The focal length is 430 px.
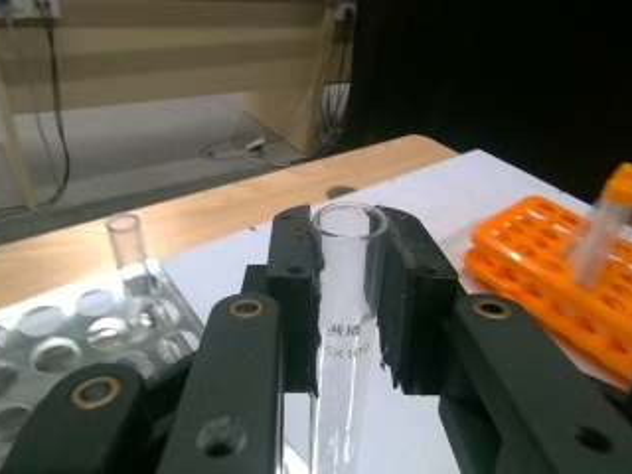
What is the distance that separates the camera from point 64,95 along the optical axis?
128.8cm

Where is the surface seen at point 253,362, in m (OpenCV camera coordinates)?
(-0.009, 0.018, 0.061)

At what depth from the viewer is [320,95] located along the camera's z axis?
187.5 cm

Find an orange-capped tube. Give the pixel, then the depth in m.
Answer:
[615, 212], 0.287 m

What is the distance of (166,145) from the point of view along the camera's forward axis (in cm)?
191.5

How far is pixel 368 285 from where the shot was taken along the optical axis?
0.318 feet

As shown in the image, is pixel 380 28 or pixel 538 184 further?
pixel 380 28

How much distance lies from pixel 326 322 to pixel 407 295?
0.076 ft

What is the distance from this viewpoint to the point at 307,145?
1.99 metres

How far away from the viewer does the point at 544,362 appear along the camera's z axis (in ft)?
0.20

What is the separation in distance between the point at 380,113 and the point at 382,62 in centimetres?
18.2

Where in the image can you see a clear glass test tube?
(344, 336)

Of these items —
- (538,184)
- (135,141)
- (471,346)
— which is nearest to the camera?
(471,346)

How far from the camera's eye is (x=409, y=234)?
96 millimetres

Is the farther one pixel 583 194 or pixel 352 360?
pixel 583 194

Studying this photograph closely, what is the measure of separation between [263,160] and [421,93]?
775 mm

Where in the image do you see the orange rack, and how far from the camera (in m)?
[552, 247], 0.360 m

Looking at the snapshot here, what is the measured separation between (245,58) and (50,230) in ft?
3.03

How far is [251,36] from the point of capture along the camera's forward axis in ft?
5.17

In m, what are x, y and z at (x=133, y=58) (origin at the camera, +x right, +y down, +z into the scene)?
(-0.593, -0.580, 1.359)
